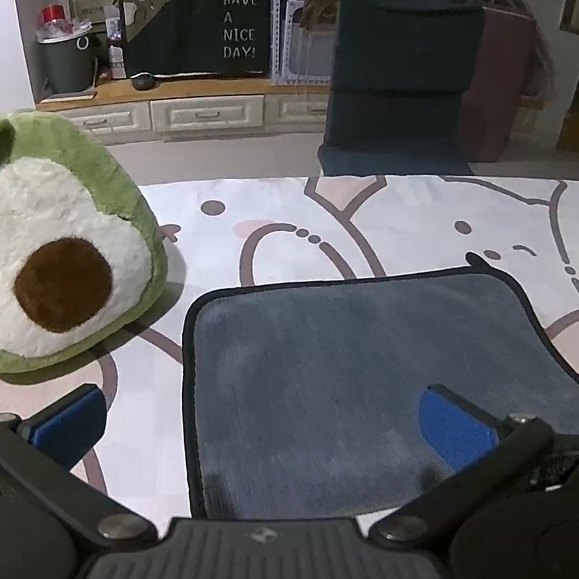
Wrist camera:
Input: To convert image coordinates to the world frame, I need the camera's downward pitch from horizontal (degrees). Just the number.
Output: 48
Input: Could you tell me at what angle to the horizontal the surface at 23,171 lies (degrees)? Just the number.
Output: 42
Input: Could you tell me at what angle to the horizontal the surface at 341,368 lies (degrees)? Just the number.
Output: 4
